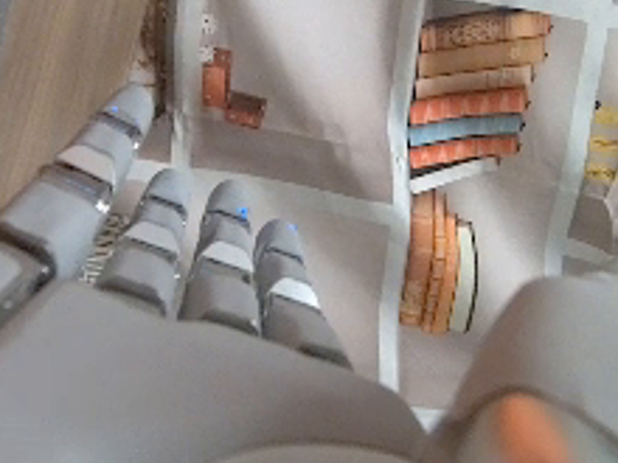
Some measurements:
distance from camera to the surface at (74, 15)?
34.4 centimeters
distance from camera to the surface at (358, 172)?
54.2 centimeters
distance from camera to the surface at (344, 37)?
53.7 centimeters
